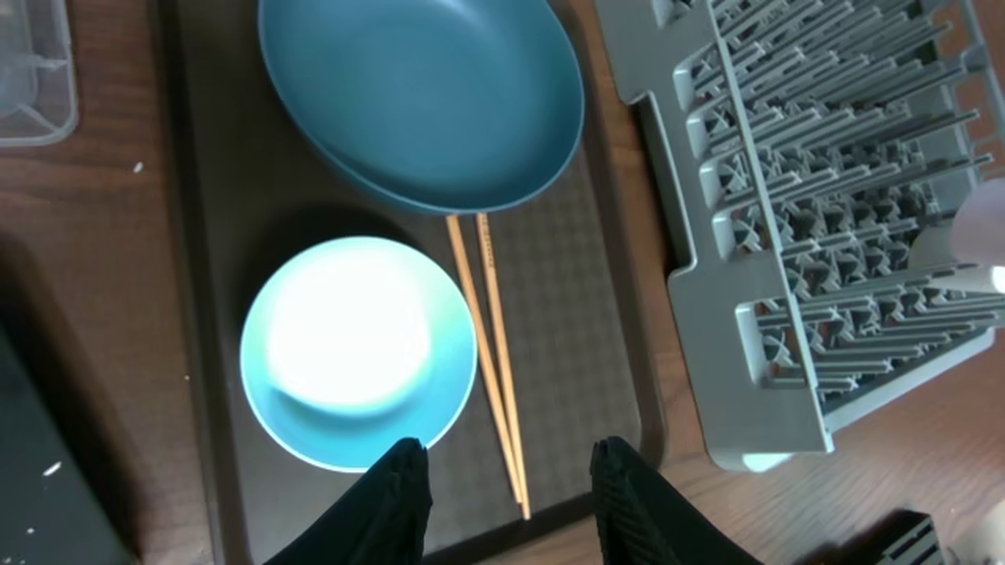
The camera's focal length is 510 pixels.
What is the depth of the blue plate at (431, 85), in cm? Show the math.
Real span ≈ 18.6 cm
Edges: (286, 106), (583, 106)
Apparent span = 583 - 286 = 297 px
Depth = focal length · real span / apparent span = 510 · 18.6 / 297 = 31.9 cm
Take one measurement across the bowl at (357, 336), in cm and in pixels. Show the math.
Real span ≈ 11.9 cm
Edges: (245, 393), (468, 310)
Apparent span = √((468 - 245)² + (393 - 310)²) = 238 px
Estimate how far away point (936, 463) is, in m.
0.577
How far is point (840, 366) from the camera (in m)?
0.423
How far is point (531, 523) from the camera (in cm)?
33.5
